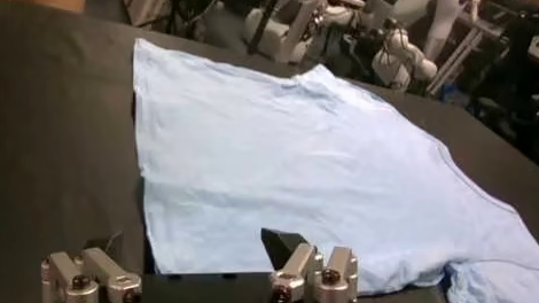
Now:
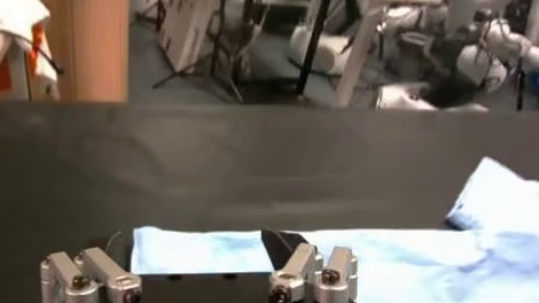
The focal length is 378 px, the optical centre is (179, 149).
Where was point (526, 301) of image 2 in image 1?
[285, 157]
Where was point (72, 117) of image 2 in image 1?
[22, 9]
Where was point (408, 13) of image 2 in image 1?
[343, 12]
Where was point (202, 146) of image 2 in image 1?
[115, 47]
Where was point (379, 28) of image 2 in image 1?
[316, 20]
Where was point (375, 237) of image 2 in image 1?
[212, 114]
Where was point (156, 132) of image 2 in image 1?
[84, 32]
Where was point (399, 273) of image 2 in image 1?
[217, 131]
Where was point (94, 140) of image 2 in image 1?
[36, 26]
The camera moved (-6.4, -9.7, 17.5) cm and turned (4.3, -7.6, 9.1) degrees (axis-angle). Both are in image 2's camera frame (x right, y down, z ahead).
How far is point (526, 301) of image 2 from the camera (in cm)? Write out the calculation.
In image 1: (285, 157)
Lens distortion: small
With the camera's turn undone = (285, 157) rotated by (-4.3, 7.6, -9.1) degrees = (344, 165)
Parallax in x = 344 - 526 = -182 px
Pixels from centre = 344 - 179 = 165 px
Depth = (focal length · move right - pixels from centre · move ahead) / parallax = (378 · (-6.4) - 165 · 17.5) / (-182) = (-2419.2 - 2887.5) / (-182) = -5306.7 / (-182) = 29.2 cm
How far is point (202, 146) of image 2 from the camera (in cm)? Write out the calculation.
In image 1: (115, 47)
Lens distortion: small
With the camera's turn undone = (115, 47) rotated by (-4.3, 7.6, -9.1) degrees = (154, 85)
Parallax in y = 85 - 146 = -61 px
Pixels from centre = 85 - 149 = -64 px
Depth = (focal length · move down - pixels from centre · move ahead) / parallax = (378 · (-9.7) - (-64) · 17.5) / (-61) = (-3666.6 - (-1120)) / (-61) = -2546.6 / (-61) = 41.7 cm
